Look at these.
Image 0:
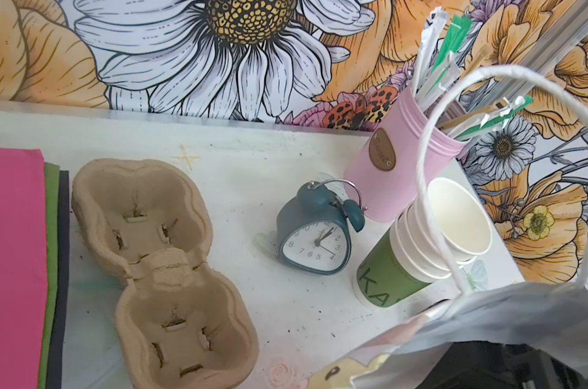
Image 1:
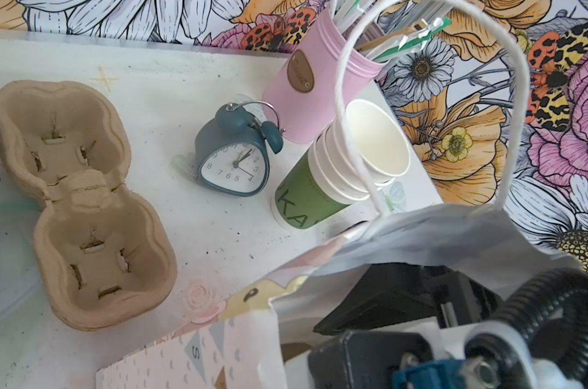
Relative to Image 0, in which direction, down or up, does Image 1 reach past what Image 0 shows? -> Down.
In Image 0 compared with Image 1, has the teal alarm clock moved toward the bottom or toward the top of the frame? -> Toward the bottom.
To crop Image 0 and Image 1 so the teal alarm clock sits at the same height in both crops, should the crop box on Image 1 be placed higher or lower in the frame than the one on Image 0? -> Higher.
